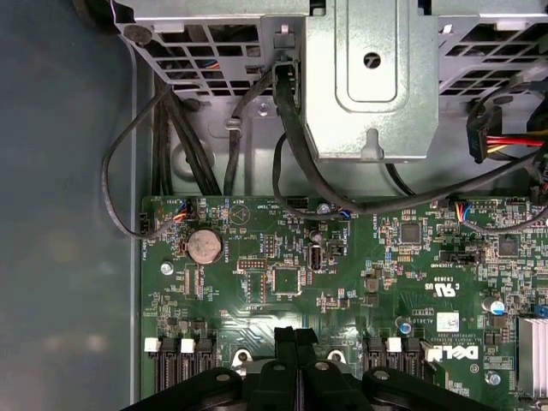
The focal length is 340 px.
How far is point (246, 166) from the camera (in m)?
0.219
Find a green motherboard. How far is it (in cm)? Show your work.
Position in the image: (383, 284)
Edge pixels: (141, 293), (534, 307)
Apparent size = sqrt((534 - 141)^2 + (307 - 293)^2) = 393 px
Actual size: about 23.5 cm
Distance = focal length * actual size / apparent size = 340 * 23.5 / 393 = 20.3 cm
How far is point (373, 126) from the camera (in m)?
0.122
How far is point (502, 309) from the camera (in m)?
0.191
